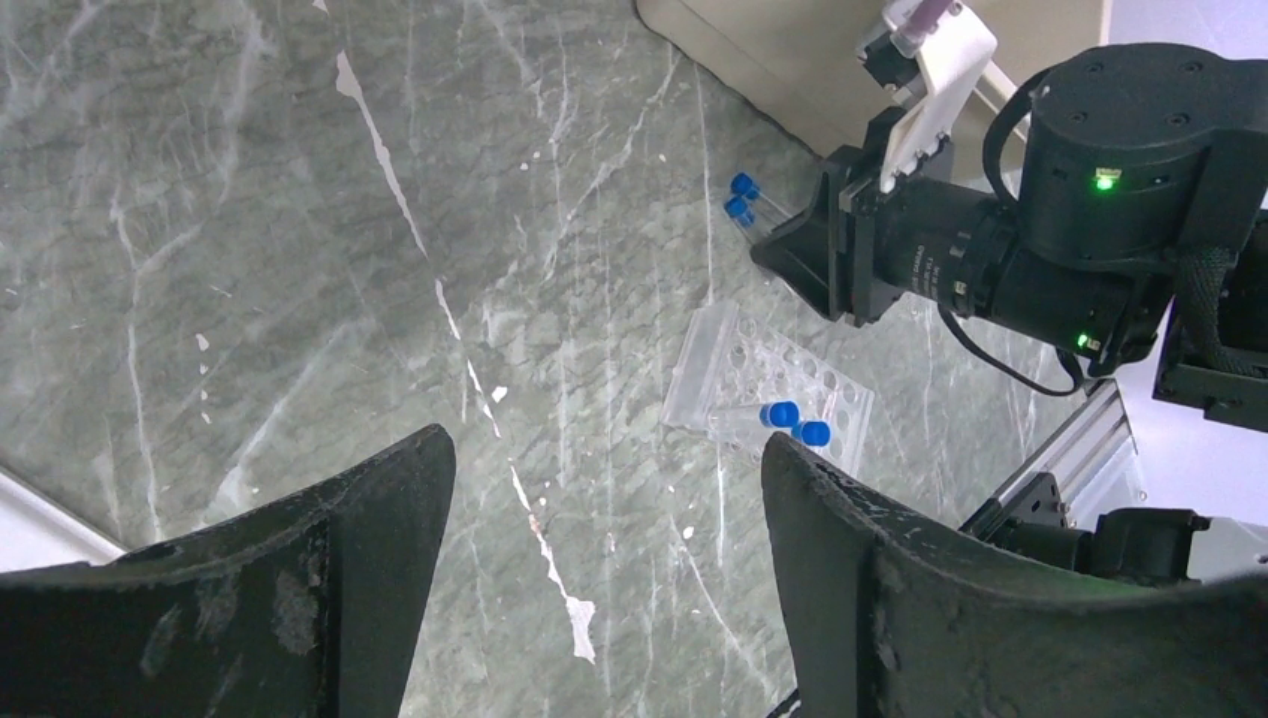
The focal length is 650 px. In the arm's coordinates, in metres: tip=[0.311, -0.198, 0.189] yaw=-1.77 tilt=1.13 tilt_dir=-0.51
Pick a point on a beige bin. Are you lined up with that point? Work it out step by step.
Beige bin: pixel (772, 45)
Spot straight below the gripper: (412, 447)
Error right in the image ≈ 0.171 m
Error up in the image ≈ 0.230 m
Image right, in the arm's axes = (cos(yaw), sin(yaw)) = (cos(-1.77), sin(-1.77)) = (-0.198, -0.980)
Image up, in the arm's axes = (-sin(yaw), cos(yaw)) = (0.980, -0.198)
Move = error right × image right + error up × image up = 0.171 × (-0.198, -0.980) + 0.230 × (0.980, -0.198) = (0.192, -0.213) m
Goal = tip + move = (0.311, -0.198) + (0.192, -0.213) = (0.503, -0.411) m
Distance to move = √(0.192² + (-0.213)²) = 0.287 m
Lined up (within 0.02 m)? 0.287 ≥ 0.02, so no
